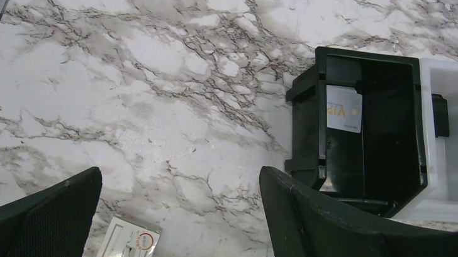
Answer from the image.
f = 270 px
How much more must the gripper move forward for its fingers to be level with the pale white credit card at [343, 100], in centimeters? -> 18.7
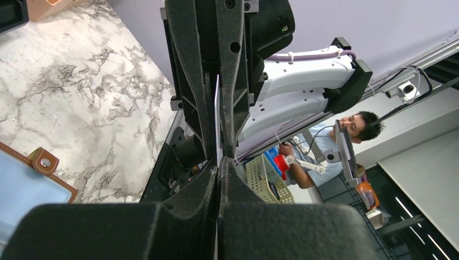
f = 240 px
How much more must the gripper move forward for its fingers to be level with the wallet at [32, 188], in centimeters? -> 2.4
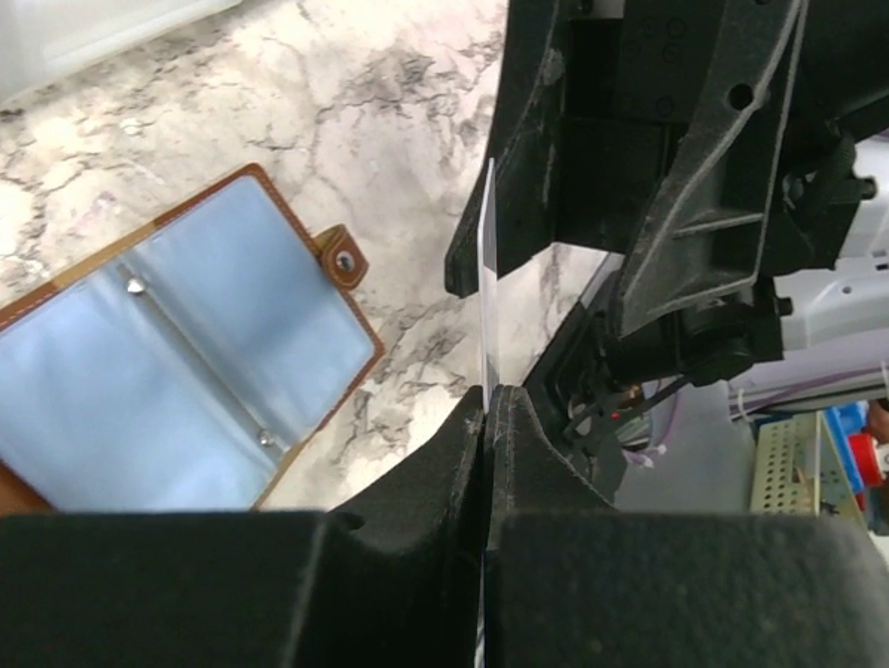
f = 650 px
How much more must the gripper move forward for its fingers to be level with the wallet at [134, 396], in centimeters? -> 3.3
